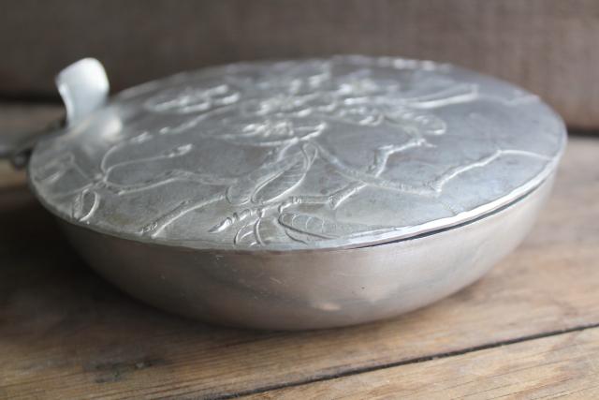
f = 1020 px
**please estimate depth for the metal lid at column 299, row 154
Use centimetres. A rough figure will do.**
35 cm

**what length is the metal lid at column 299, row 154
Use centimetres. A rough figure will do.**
18 cm

